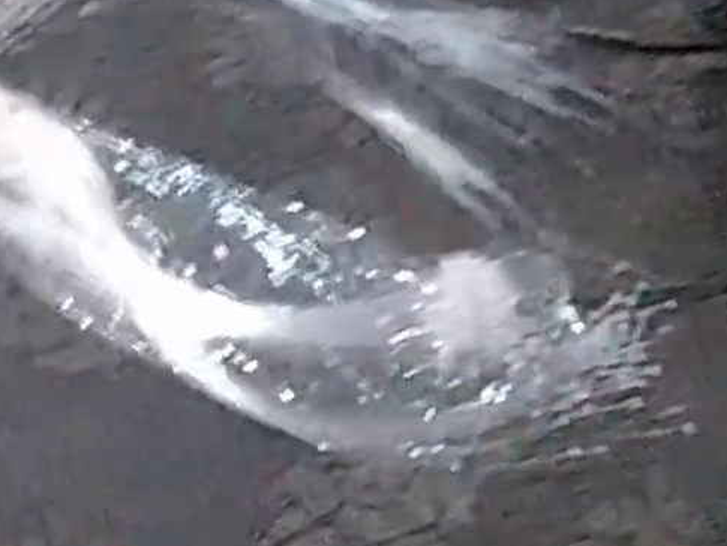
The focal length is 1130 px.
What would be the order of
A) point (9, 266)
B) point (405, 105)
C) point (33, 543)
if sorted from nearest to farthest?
1. point (33, 543)
2. point (9, 266)
3. point (405, 105)

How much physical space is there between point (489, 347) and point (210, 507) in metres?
0.164

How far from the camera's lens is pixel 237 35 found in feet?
2.510

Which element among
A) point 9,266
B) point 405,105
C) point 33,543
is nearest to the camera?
point 33,543

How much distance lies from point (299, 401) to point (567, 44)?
32.5 cm

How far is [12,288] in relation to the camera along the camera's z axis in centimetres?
62.3

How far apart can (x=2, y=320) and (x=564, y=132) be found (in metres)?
0.361

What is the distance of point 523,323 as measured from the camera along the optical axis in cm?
60.5

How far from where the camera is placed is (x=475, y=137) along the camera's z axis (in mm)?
717

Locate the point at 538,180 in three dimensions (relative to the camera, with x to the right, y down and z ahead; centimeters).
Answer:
(10.5, -5.6, 69.3)

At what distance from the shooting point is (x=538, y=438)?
0.575m

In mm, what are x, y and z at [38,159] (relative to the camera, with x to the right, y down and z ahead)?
(-198, -68, 670)

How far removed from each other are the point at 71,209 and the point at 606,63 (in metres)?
0.359

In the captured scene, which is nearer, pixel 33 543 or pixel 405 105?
pixel 33 543

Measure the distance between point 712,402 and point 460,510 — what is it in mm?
141

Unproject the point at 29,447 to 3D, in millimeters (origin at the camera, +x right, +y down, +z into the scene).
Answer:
(-169, 88, 568)

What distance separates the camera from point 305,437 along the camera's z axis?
1.879 ft

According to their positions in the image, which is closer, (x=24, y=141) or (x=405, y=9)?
(x=24, y=141)

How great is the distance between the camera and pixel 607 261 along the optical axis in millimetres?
659

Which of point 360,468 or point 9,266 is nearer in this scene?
point 360,468

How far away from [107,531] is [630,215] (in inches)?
13.65

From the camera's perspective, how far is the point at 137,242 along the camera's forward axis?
2.115 ft

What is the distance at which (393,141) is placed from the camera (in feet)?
2.292
